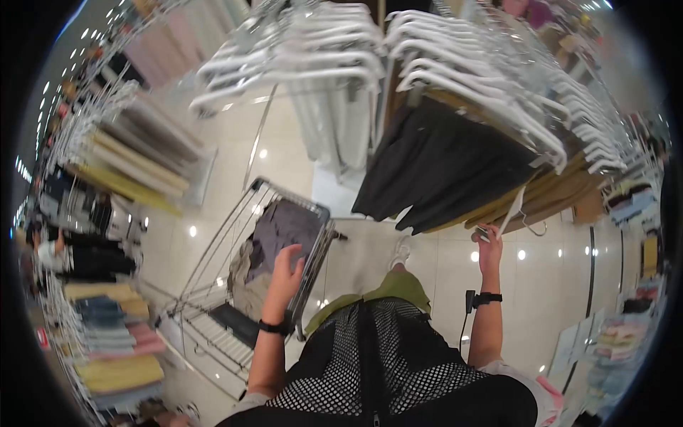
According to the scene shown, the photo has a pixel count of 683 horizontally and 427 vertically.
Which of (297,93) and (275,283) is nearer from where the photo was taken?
(275,283)

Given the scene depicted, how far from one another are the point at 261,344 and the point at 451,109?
24.44 inches

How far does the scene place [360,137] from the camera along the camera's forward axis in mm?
1126

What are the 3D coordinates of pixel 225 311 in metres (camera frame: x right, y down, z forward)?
(-0.541, 0.460, 0.811)

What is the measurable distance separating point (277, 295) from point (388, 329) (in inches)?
9.97

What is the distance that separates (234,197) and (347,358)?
5.570ft

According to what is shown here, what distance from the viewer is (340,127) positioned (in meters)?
1.057

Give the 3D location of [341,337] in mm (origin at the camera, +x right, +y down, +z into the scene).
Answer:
(-7, 236, 357)

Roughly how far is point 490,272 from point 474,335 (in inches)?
7.49

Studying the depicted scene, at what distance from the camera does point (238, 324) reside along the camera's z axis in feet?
2.610

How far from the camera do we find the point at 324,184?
1568 mm

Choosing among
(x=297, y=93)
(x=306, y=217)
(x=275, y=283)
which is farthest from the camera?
(x=306, y=217)

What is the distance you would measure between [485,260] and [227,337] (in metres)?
0.988

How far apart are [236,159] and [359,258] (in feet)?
4.393

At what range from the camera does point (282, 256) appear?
1.690 ft

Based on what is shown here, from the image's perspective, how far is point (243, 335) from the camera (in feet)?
2.455

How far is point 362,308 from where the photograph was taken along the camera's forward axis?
440 mm

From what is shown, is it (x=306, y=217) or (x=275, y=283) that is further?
(x=306, y=217)

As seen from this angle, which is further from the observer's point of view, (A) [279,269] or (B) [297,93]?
(B) [297,93]

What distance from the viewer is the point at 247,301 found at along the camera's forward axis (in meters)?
0.870

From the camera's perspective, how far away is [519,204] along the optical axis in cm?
42.0

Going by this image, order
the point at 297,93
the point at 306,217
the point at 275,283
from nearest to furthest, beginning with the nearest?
the point at 275,283 → the point at 297,93 → the point at 306,217

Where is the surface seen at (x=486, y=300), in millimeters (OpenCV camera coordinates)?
(396, 253, 483)
